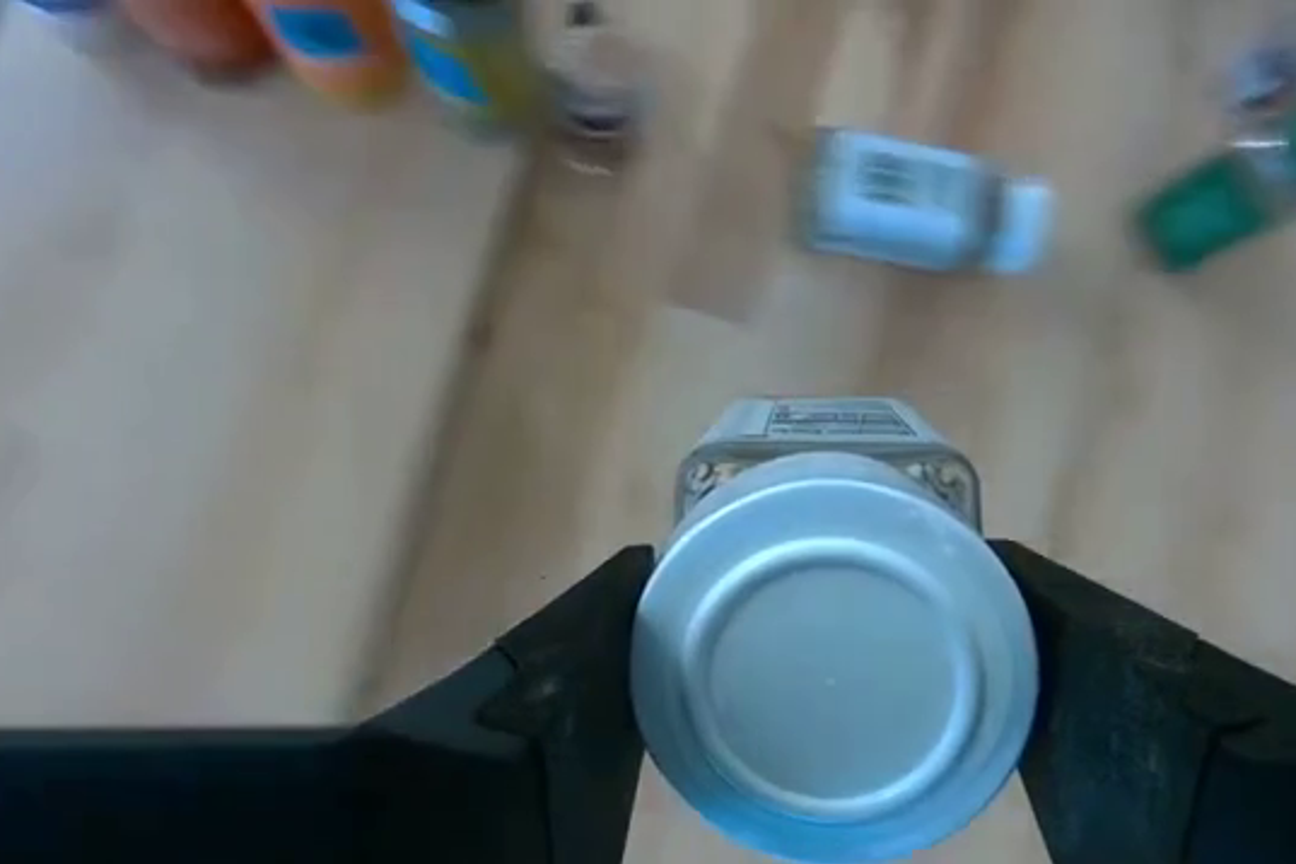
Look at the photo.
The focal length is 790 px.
Distance of the white-capped jar seen at 913,206 from the lens? Answer in a sentence.
Answer: The white-capped jar seen at 913,206 sits about 0.341 meters away.
How long would the white-capped jar seen at 913,206 be if I held it up to a ruler? Answer in a sentence.
Answer: It's about 0.111 meters long.
how wide is the white-capped jar seen at 913,206, more than 0.04 meters? Yes or no?
Answer: yes
